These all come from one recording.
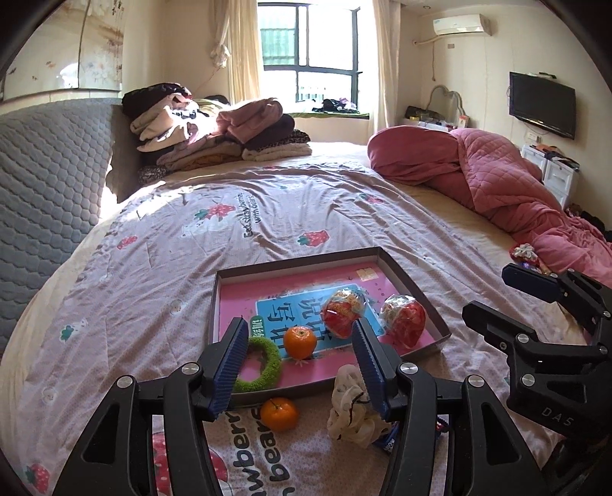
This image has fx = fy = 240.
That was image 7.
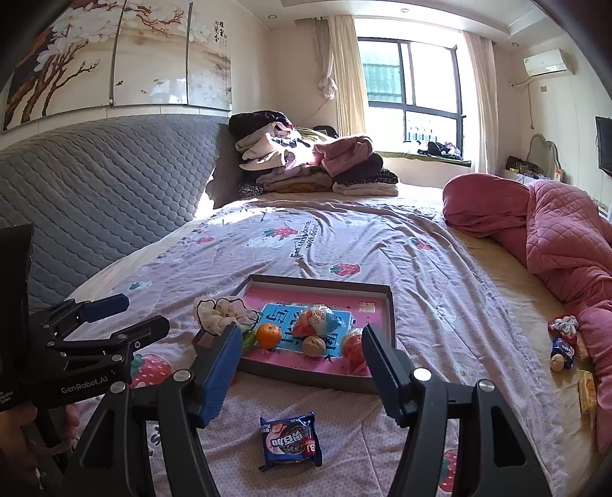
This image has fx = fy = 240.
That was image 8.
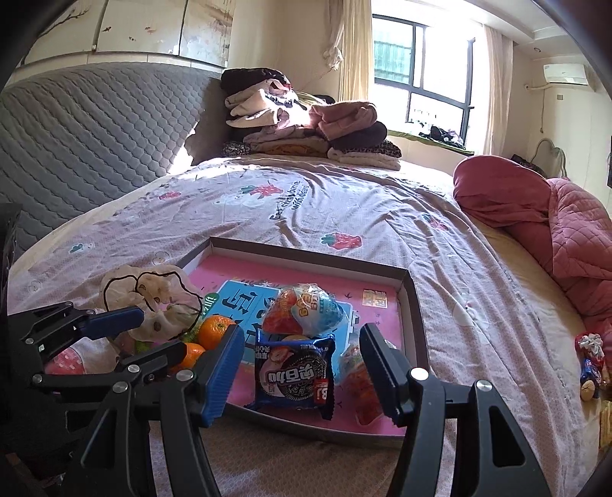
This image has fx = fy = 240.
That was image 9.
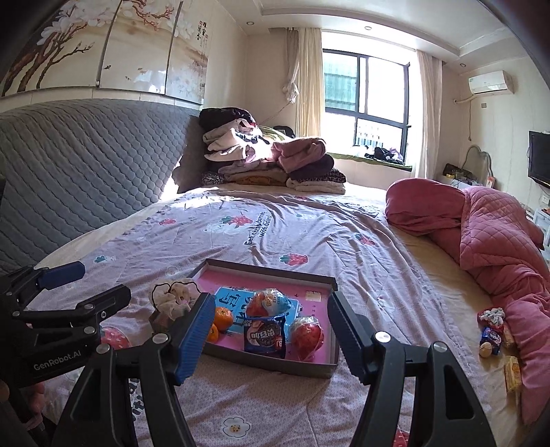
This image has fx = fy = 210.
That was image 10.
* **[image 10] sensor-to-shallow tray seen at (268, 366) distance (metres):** 0.26
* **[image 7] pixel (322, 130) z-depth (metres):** 2.61
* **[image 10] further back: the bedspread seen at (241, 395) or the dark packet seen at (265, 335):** dark packet
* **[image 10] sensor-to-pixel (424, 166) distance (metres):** 2.18
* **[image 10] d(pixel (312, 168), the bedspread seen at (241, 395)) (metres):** 1.26
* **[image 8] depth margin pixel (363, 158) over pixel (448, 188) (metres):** 0.38
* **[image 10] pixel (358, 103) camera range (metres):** 2.77
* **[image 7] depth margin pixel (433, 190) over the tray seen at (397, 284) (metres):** 0.41
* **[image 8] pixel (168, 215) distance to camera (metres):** 0.91
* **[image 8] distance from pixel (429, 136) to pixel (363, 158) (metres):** 2.56
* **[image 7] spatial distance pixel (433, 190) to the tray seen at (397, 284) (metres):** 0.62
